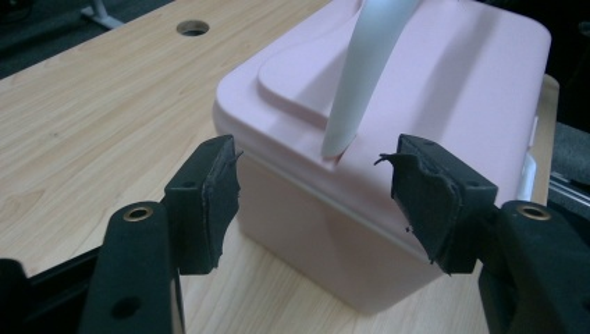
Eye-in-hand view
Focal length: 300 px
Is the box located at (390,132) farther from the camera than the handle located at (365,71)? True or false? true
So how far away from us is pixel (455,205) in this picture? Measure in millimetres. Use a full sentence. The depth of pixel (455,205) is 76mm.
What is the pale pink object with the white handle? A lidded storage box.
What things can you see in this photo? I can see a pink lidded box with a white handle, a light wood-look tabletop with a round hole in it, and two black gripper fingers.
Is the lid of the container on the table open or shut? The lid is shut.
